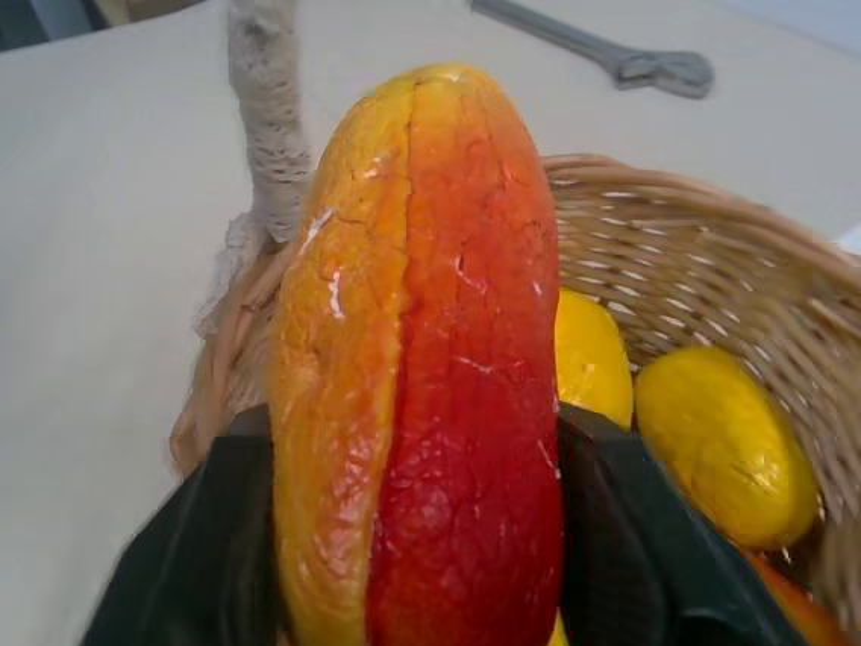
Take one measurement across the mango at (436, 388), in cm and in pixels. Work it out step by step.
Physical size ≈ 3.6 cm
Edge pixels: (269, 391), (555, 387)
Apparent size = sqrt((555 - 269)^2 + (391 - 387)^2) = 286 px
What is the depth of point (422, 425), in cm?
6.5
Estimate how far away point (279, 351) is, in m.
0.078
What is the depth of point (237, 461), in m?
0.070
